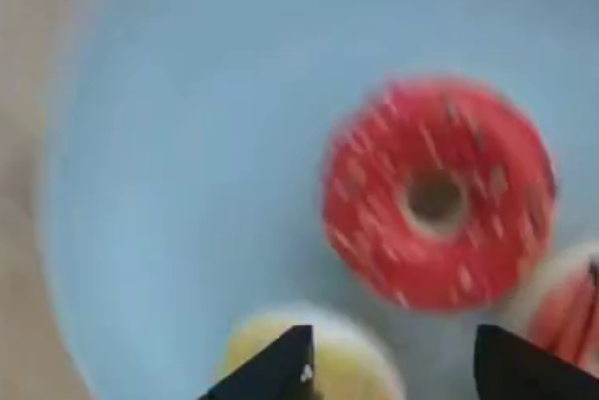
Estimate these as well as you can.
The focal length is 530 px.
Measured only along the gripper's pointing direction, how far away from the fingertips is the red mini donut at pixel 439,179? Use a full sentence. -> The forward offset of the red mini donut at pixel 439,179 from the gripper's fingertips along the gripper's axis is 1.3 centimeters.
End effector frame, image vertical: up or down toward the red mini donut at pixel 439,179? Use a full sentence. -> For the fingers to point right at the red mini donut at pixel 439,179, the wrist-cam view says move up.
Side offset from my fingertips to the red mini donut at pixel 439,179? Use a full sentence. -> To line the gripper up with the red mini donut at pixel 439,179, it needs to move 0.7 centimeters right.
